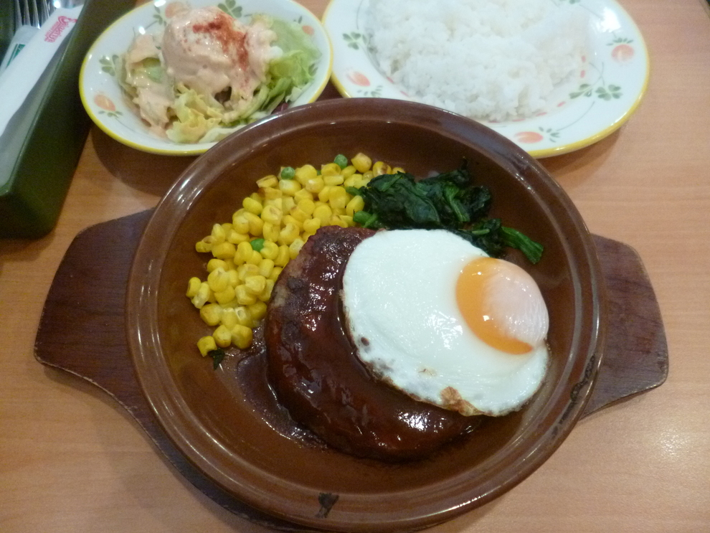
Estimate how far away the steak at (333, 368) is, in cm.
24.6
